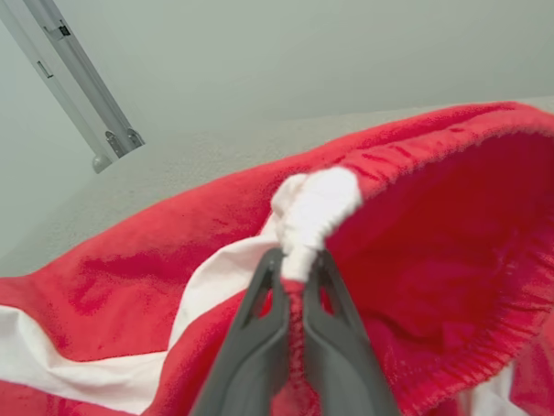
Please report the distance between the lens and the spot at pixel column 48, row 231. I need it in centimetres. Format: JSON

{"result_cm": 49.7}

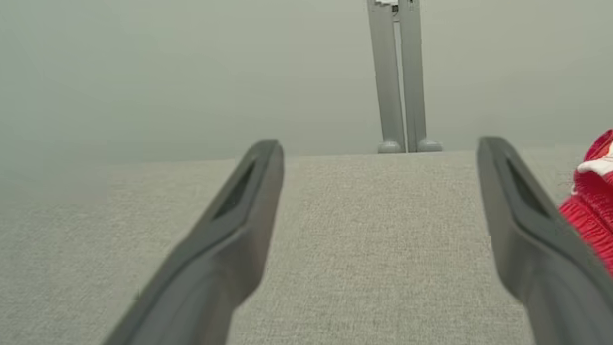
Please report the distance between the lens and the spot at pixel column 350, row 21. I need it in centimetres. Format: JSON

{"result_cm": 71.9}

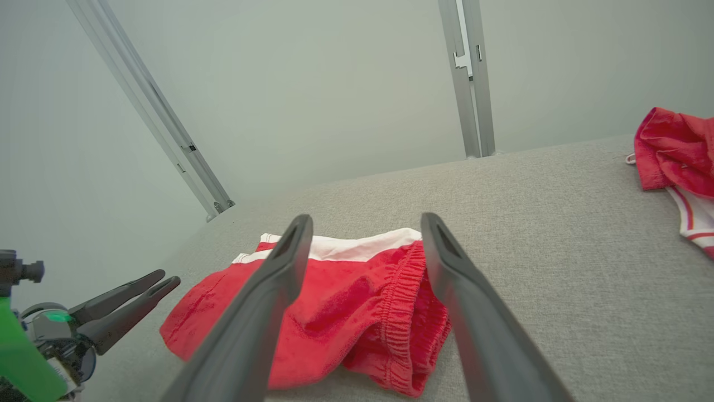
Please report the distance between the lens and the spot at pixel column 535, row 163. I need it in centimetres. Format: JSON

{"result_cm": 37.6}

